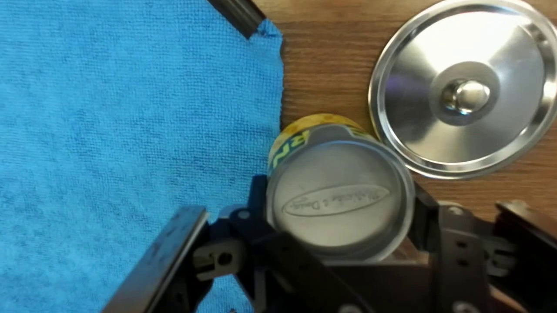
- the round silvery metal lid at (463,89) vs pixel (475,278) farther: round silvery metal lid at (463,89)
